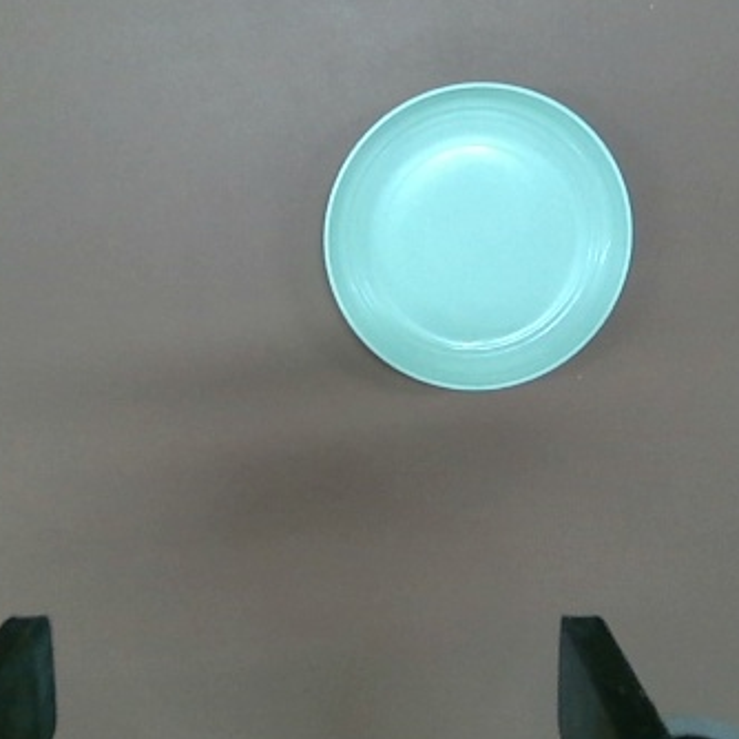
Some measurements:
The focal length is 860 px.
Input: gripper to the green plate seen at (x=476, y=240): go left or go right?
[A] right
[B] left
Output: [A] right
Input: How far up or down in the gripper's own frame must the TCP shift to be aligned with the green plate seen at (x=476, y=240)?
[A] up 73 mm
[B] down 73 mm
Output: [A] up 73 mm
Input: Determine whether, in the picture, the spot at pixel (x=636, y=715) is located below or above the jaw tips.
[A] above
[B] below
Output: [B] below
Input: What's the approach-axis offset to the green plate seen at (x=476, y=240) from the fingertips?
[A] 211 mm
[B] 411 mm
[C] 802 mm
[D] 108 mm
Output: [B] 411 mm
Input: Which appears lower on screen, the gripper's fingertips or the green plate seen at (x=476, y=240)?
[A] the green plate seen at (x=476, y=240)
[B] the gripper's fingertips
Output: [B] the gripper's fingertips
